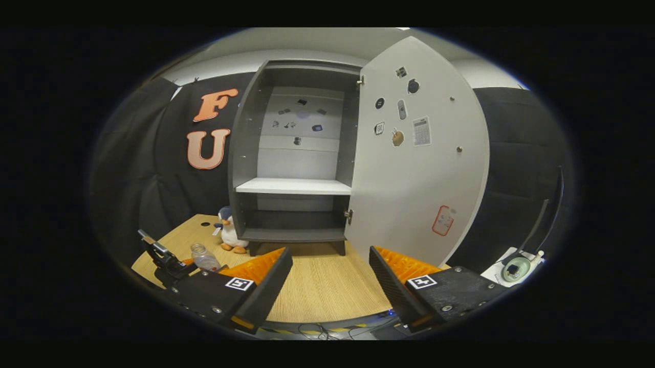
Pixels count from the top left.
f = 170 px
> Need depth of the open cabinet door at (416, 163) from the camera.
23.7 centimeters.
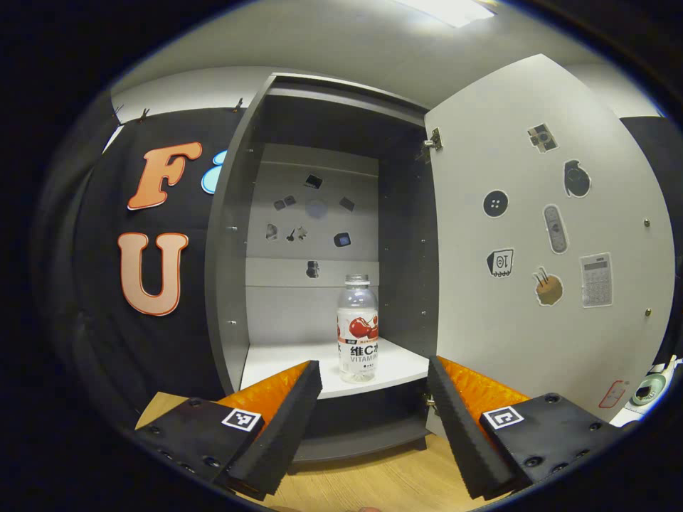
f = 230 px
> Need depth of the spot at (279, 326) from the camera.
54.4 centimeters.
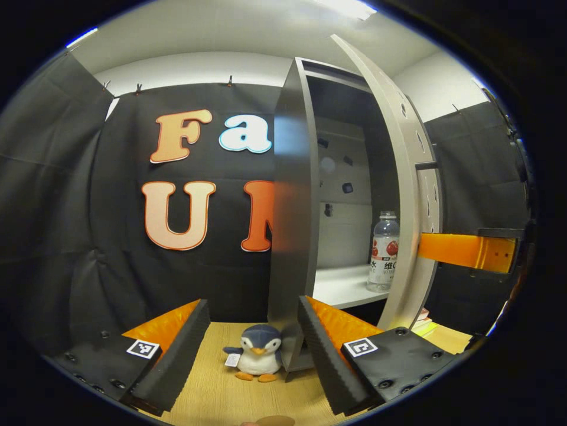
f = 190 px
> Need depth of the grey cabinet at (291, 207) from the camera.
43.2 centimeters.
